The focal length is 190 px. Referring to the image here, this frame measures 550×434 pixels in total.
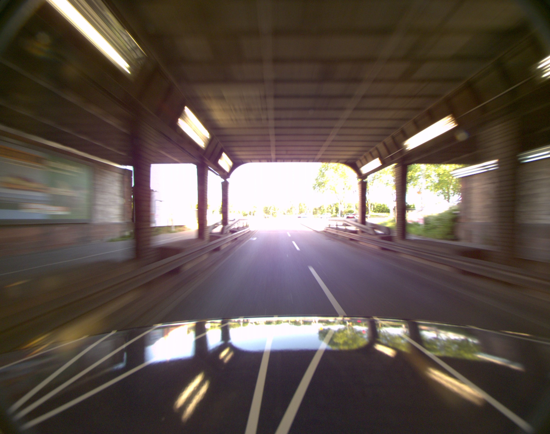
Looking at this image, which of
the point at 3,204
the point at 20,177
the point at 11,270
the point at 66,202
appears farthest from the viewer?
the point at 66,202

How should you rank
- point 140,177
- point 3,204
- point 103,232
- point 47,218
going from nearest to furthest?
point 140,177, point 3,204, point 47,218, point 103,232

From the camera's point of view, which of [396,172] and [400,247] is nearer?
[400,247]

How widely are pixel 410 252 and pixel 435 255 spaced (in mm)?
1015

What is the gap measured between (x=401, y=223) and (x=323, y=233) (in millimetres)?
10545

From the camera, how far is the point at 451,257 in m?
5.01

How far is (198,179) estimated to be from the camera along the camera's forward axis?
24.5 feet

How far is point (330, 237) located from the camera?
15242 mm

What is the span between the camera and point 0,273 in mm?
5145

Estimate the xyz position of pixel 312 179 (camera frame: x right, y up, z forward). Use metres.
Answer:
(14.05, 15.47, 75.63)

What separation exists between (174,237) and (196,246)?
862 centimetres

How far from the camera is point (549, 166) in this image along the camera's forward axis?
7.74m

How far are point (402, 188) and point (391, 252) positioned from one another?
250 cm

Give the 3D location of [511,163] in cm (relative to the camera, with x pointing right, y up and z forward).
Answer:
(469, 111, 384)

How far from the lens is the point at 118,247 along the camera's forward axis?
931 cm

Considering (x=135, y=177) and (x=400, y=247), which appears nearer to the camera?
(x=135, y=177)

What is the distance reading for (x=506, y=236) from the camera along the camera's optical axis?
3900 mm

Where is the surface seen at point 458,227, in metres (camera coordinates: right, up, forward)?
(10.88, -0.51, 11.52)

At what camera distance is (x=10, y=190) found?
6.46m

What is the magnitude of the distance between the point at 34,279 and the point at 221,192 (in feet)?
24.0

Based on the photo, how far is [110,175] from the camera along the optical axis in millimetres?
10542

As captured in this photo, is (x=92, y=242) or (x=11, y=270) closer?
(x=11, y=270)

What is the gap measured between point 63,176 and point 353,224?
1519 centimetres
